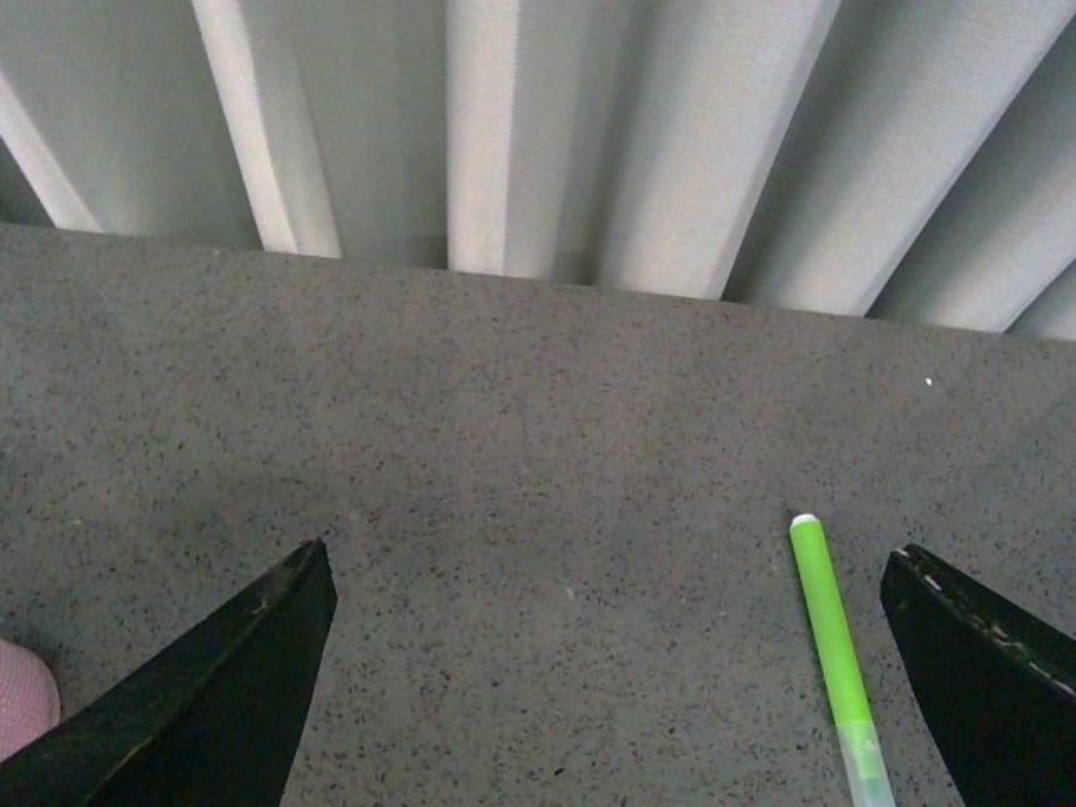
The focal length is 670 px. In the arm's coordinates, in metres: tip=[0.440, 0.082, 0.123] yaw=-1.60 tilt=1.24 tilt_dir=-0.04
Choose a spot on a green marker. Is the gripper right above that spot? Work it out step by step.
Green marker: pixel (861, 748)
Spot straight below the gripper: below the picture
Error right in the picture ~ 0.131 m
Error up in the picture ~ 0.026 m
Picture right, in the arm's axes = (cos(yaw), sin(yaw)) = (cos(-1.60), sin(-1.60)) = (-0.029, -1.000)
Picture up, in the arm's axes = (-sin(yaw), cos(yaw)) = (1.000, -0.029)
Move = error right * picture right + error up * picture up = 0.131 * (-0.029, -1.000) + 0.026 * (1.000, -0.029) = (0.022, -0.132) m
New position = tip + move = (0.440, 0.082) + (0.022, -0.132) = (0.462, -0.050) m
Length of the move = sqrt(0.022**2 + (-0.132)**2) = 0.134 m
Lined up (within 0.02 m)? 0.134 >= 0.02, so no
